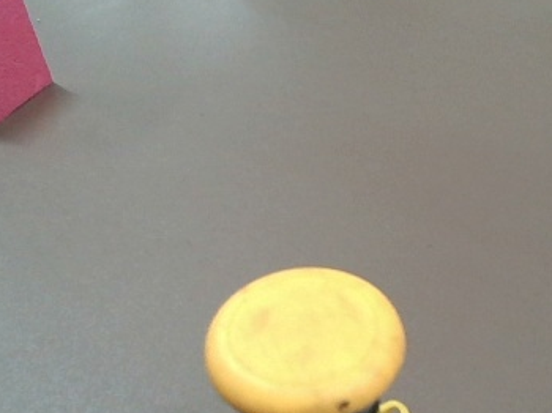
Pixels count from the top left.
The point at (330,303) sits 12.0 cm from the camera.
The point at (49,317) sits 24.2 cm from the camera.
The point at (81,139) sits 35.9 cm from the camera.
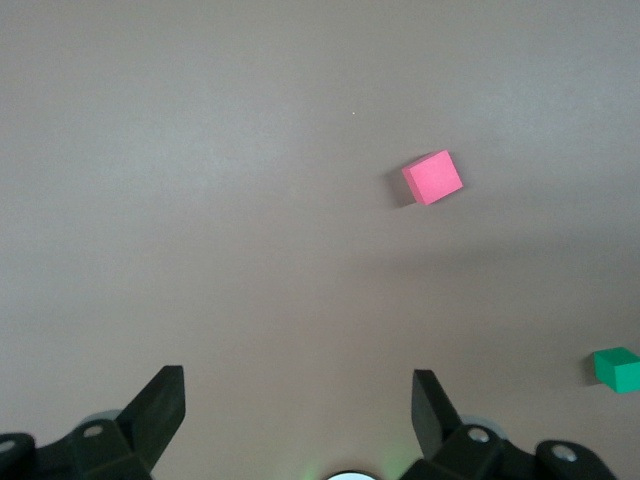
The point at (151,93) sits 59.7 cm from the camera.
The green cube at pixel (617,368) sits 61.9 cm from the camera.
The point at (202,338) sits 67.3 cm from the camera.
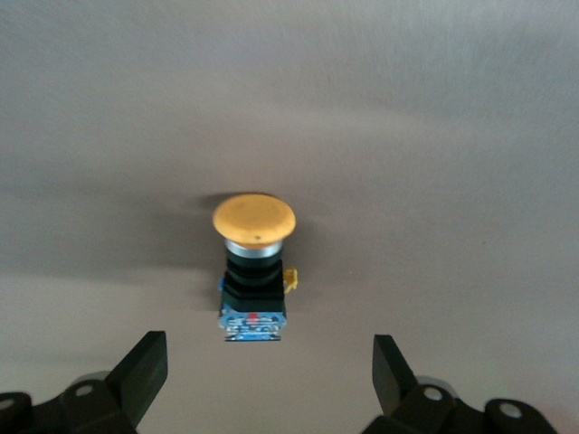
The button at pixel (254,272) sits 17.6 cm from the camera.
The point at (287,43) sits 15.0 cm from the camera.
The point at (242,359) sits 24.9 cm from the camera.
